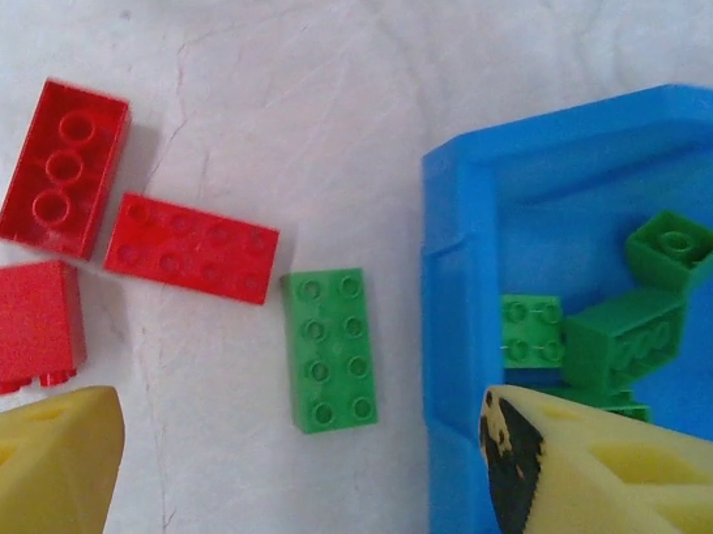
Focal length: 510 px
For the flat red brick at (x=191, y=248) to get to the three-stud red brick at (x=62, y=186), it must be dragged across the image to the left.
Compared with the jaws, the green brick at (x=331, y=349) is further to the right in the image.
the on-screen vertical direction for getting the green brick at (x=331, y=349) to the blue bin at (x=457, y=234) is up
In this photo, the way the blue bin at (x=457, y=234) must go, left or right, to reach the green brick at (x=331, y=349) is left.
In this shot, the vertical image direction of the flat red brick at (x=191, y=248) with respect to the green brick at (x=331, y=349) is up.
